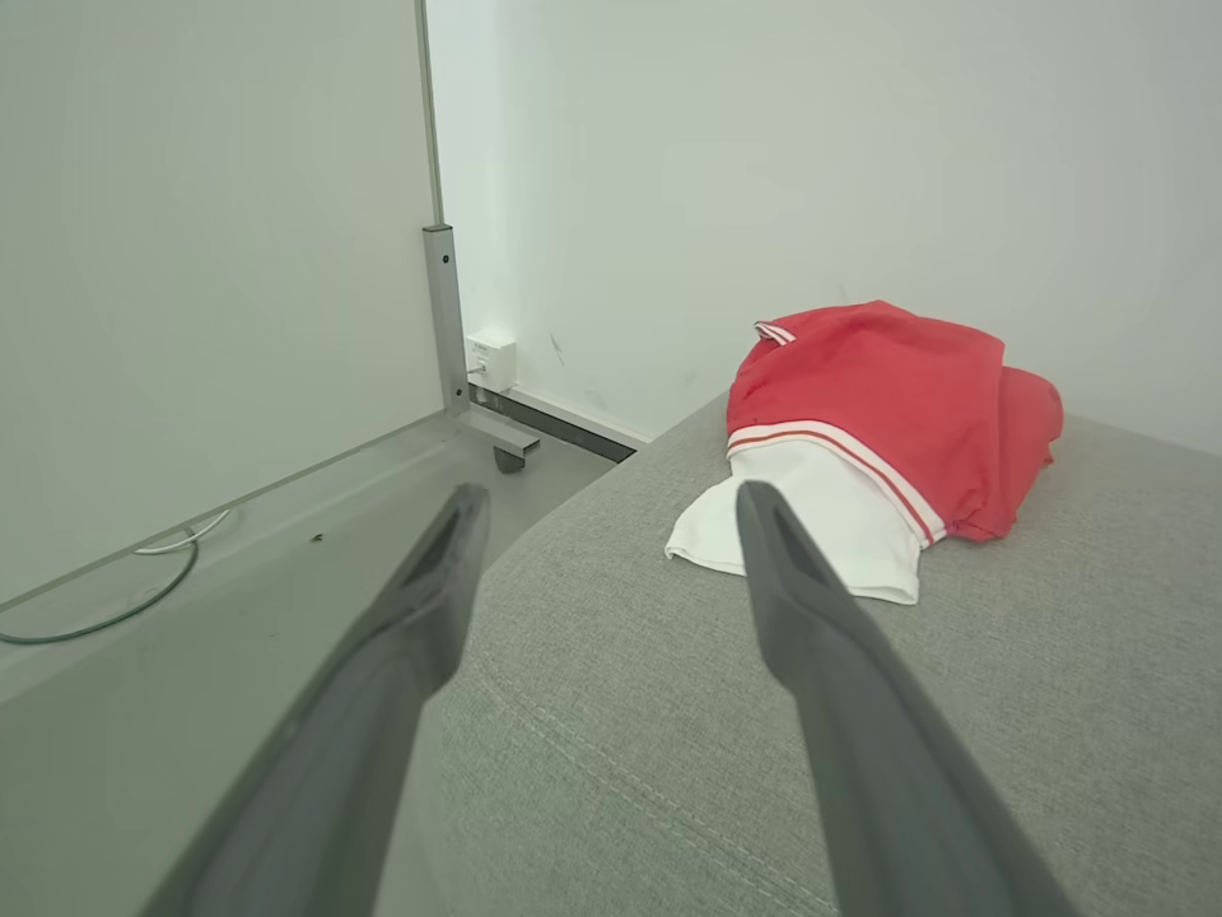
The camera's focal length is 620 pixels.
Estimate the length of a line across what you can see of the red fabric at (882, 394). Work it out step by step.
Actual size ≈ 20.9 cm
Edges: (761, 339), (1041, 467)
Size in pixels = √((1041 − 761)² + (467 − 339)²) = 308 px
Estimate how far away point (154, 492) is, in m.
0.744
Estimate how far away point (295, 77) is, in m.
0.702
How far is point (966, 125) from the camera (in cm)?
60.0
